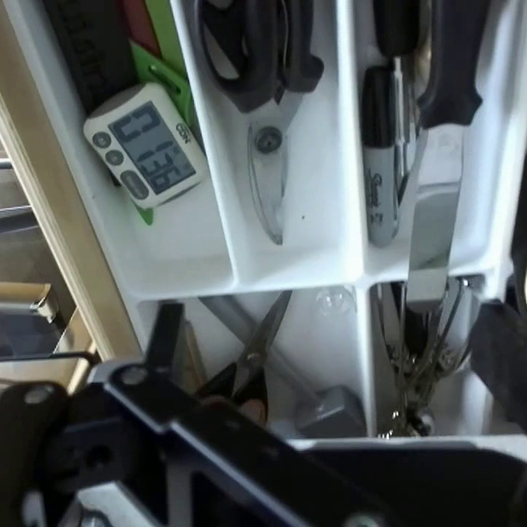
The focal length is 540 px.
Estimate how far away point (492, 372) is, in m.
0.15
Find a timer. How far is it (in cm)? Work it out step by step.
Pixel: (141, 137)
Opposite edges: (114, 96), (179, 194)
Apparent size = √((179 - 114)² + (194 - 96)²) = 118 px
True size ≈ 8.2 cm
Depth = focal length × true size / apparent size = 540 × 8.2 / 118 = 37.5 cm
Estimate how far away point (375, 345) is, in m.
0.43
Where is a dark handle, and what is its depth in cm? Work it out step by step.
Pixel: (398, 30)
Opposite edges: (375, 28), (419, 28)
Apparent size = 419 - 375 = 44 px
True size ≈ 2.3 cm
Depth = focal length × true size / apparent size = 540 × 2.3 / 44 = 28.2 cm
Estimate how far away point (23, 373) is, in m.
0.46
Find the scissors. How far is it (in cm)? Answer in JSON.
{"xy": [261, 28], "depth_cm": 29.5}
